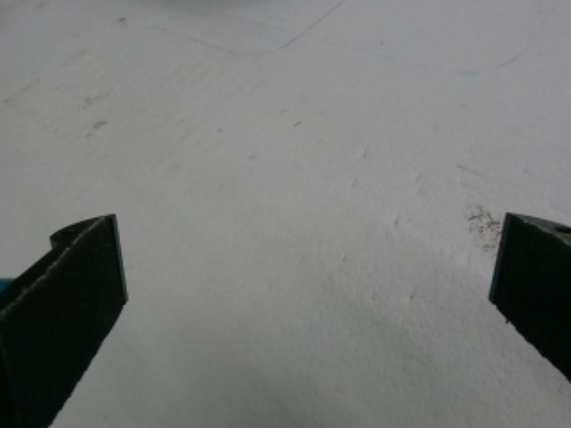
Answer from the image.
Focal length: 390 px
[request] Could you work out the distance between the spot at x=375, y=93 and the spot at x=307, y=263?
[A] 11 centimeters [B] 43 centimeters [C] 6 centimeters [D] 22 centimeters
[reply] A
[request] Distance from camera: which is greater, the spot at x=375, y=93 or the spot at x=423, y=181?
[A] the spot at x=423, y=181 [B] the spot at x=375, y=93
[reply] B
[request] Looking at this photo, what's the depth of the spot at x=307, y=263?
[A] 16 centimeters [B] 29 centimeters [C] 52 centimeters
[reply] A
[request] Is the spot at x=27, y=72 nearer than 50 centimeters to the camera or not?
[A] Yes [B] No
[reply] A
[request] which is nearer, the spot at x=107, y=65 or the spot at x=527, y=179
[A] the spot at x=107, y=65 [B] the spot at x=527, y=179
[reply] B
[request] the spot at x=277, y=173 further than 10 centimeters from cam
[A] Yes [B] No
[reply] A
[request] what is distance between the spot at x=107, y=65 and the spot at x=277, y=173
[A] 18 centimeters [B] 10 centimeters
[reply] A
